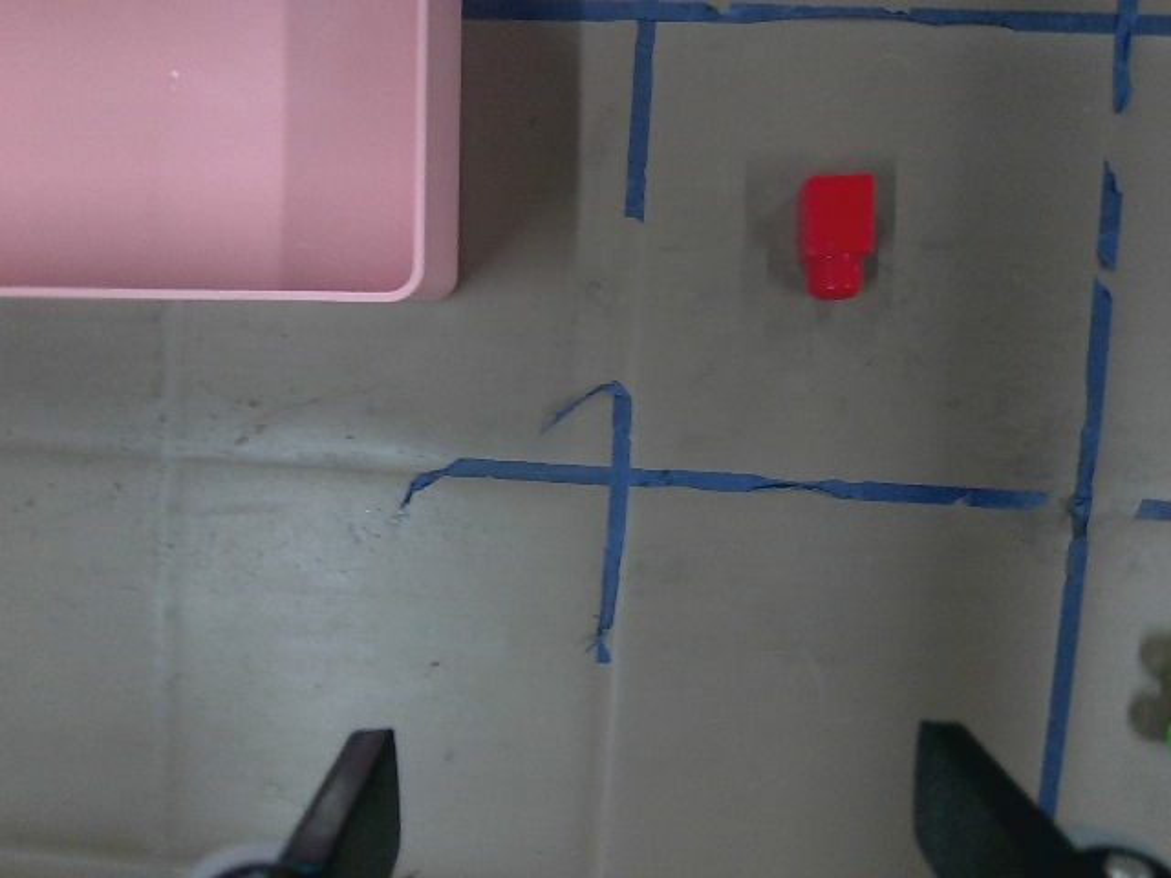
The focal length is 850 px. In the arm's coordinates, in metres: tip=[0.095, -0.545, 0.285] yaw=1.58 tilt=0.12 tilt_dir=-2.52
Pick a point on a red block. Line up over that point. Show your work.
Red block: at (835, 202)
Spot straight below the gripper: (651, 539)
Gap right in the picture ≈ 0.090 m
Gap up in the picture ≈ 0.164 m
Picture right, in the arm's axes = (cos(yaw), sin(yaw)) = (cos(1.58), sin(1.58)) = (-0.009, 1.000)
Picture up, in the arm's axes = (-sin(yaw), cos(yaw)) = (-1.000, -0.009)
Move = gap right × picture right + gap up × picture up = 0.090 × (-0.009, 1.000) + 0.164 × (-1.000, -0.009) = (-0.165, 0.089) m
Target = tip + move = (0.095, -0.545) + (-0.165, 0.089) = (-0.070, -0.456) m
Length of the move = √((-0.165)² + 0.089²) = 0.187 m
Already lined up (within 0.02 m)? 0.187 ≥ 0.02, so no
